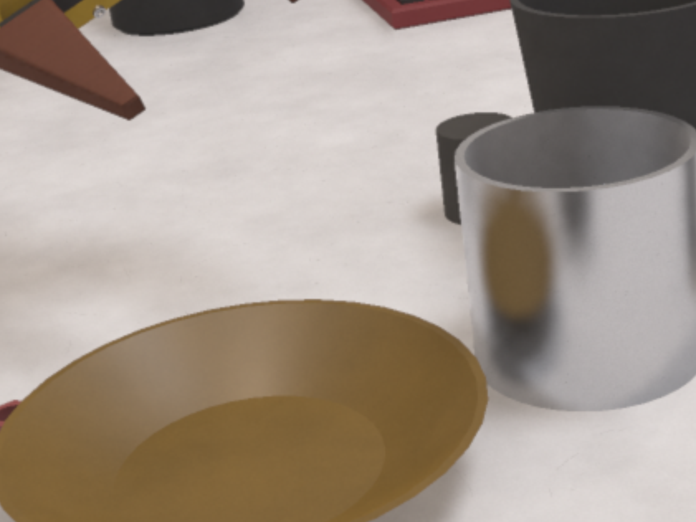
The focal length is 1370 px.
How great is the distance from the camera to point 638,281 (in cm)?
41.8

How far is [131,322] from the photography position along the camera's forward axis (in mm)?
537

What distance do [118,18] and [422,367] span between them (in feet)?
1.96

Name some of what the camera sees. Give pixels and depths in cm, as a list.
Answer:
- plate [238, 433]: 44.2 cm
- mug [584, 255]: 41.3 cm

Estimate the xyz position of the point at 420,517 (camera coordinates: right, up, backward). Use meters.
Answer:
(0.021, -0.074, -0.394)

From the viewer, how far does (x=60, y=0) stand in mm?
493

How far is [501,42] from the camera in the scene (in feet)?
2.74

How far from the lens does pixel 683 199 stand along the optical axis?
16.45 inches

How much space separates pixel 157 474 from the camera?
0.43m

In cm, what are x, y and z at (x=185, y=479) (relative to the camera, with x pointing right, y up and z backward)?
(-5.0, -6.7, -42.1)

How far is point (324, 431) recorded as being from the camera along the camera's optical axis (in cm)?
43.6

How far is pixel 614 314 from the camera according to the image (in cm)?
42.1
